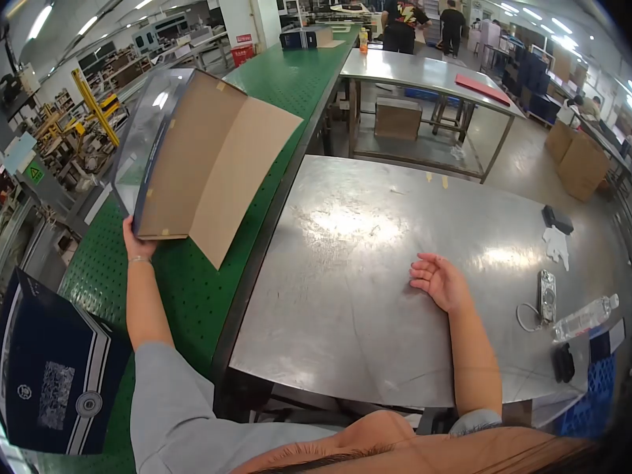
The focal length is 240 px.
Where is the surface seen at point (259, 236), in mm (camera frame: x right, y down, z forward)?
(-135, -2, 572)

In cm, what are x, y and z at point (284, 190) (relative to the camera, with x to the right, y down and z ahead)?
(-8.6, -12.7, 65.7)

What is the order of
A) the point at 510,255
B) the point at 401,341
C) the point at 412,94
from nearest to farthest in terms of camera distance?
the point at 401,341, the point at 510,255, the point at 412,94

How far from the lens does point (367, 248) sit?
1.784ft

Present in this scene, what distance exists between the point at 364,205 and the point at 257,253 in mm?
296

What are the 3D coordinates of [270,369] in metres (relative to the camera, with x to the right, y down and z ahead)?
(-0.084, 0.251, 0.405)

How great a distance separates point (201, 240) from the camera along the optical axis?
552mm

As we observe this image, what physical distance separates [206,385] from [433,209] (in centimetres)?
66.8

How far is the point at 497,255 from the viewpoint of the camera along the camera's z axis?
19.80 inches

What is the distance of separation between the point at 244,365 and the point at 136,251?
0.365m

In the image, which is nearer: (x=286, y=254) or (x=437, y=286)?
(x=437, y=286)

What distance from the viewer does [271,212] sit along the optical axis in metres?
0.612

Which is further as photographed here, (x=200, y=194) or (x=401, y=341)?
(x=200, y=194)

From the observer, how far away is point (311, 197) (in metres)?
0.637

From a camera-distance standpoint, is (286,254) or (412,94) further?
(412,94)

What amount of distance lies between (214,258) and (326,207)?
0.999 ft

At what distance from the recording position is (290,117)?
0.474 m

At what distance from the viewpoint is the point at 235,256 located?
1.770ft

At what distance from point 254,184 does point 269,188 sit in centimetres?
18.0

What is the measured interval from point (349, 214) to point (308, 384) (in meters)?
0.401

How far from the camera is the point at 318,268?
52.3 centimetres

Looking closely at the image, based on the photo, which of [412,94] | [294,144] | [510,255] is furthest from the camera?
[412,94]

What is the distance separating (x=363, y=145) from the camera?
2.132 meters
